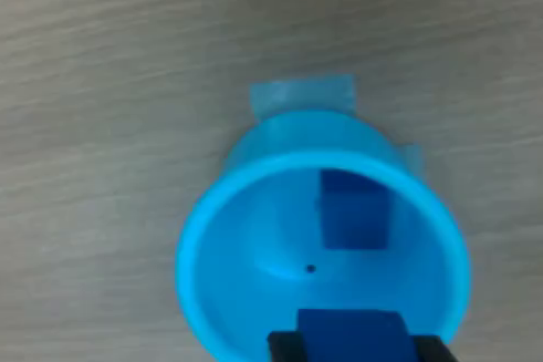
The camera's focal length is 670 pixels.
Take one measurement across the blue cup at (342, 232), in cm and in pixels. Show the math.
True span ≈ 9.4 cm
Endpoints: (176, 275), (444, 206)
Span in pixels = √((444 − 176)² + (275 − 206)²) = 277 px
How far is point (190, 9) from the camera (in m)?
0.281
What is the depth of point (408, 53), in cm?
27.7
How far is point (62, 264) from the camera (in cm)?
33.1
